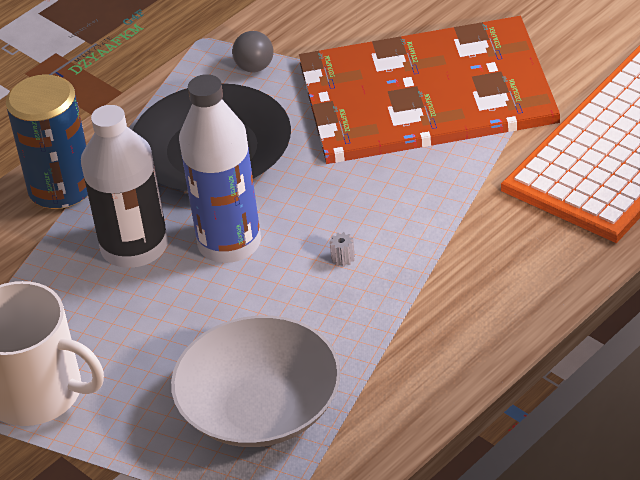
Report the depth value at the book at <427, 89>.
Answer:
2.05 m
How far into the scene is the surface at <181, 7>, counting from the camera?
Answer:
3.38 m
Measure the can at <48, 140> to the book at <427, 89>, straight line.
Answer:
0.39 m
